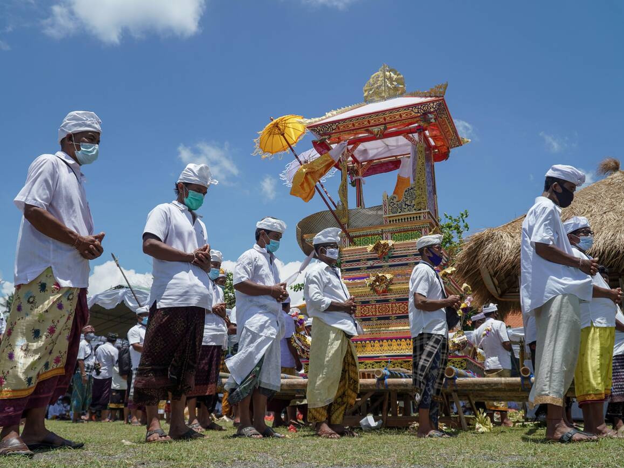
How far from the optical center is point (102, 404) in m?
13.0

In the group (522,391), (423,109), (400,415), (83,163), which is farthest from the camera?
(423,109)

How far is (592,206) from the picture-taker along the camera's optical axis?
39.3 ft

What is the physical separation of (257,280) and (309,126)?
6242mm

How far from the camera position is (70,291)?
3689 millimetres

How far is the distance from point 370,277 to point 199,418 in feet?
12.7

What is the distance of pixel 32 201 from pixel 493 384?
4.68m

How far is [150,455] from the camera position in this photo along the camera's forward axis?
327 centimetres

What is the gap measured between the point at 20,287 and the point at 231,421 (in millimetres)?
5930

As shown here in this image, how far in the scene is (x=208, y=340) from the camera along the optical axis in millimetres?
6555

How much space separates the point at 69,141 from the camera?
4098mm

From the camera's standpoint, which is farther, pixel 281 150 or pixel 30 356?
pixel 281 150

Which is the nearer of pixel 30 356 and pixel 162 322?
pixel 30 356

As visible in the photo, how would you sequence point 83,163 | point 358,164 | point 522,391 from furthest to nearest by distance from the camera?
point 358,164, point 522,391, point 83,163

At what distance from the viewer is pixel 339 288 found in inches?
225

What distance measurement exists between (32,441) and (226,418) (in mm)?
6156

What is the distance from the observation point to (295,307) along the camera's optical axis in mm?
10356

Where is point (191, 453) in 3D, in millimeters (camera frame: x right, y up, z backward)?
(-686, -1247, -3418)

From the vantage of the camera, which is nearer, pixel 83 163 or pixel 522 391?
pixel 83 163

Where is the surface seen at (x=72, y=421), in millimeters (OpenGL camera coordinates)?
(-4921, -3856, -12334)

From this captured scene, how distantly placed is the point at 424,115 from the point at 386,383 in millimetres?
5583

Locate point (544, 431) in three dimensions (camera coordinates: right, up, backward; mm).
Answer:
(2330, -1980, -6107)

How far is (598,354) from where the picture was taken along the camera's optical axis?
4.74 metres
